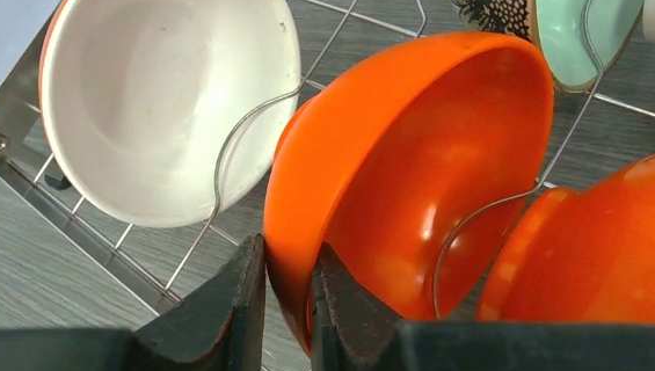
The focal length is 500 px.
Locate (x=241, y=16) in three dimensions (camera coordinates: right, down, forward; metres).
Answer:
(-0.039, -0.077, 0.227)

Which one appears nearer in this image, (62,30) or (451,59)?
(451,59)

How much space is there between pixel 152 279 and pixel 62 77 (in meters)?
0.15

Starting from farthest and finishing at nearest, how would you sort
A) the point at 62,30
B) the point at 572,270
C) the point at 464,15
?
the point at 464,15 → the point at 62,30 → the point at 572,270

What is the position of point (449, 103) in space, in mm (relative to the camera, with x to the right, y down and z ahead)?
(39, -26, 166)

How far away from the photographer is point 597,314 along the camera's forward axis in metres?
0.11

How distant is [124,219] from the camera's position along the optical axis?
195 mm

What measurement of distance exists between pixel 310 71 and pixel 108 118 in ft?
0.42

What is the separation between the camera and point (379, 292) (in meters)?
0.18

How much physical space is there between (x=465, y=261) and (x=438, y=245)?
0.041ft

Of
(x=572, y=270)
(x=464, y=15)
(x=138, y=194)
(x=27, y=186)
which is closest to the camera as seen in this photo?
(x=572, y=270)

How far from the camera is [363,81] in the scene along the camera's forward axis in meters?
0.13

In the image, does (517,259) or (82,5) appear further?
(82,5)

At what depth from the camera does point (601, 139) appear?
9.25 inches

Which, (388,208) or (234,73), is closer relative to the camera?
(388,208)

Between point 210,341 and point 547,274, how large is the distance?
0.277 feet

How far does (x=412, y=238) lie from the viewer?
0.600 ft

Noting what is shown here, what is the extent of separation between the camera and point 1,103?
0.881 feet

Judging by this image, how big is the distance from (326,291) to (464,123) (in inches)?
3.73

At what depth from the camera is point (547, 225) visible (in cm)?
12.9

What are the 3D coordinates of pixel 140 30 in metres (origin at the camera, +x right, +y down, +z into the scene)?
(-0.082, -0.068, 0.214)

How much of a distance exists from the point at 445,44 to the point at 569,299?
0.223 feet

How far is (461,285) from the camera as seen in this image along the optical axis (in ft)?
0.62
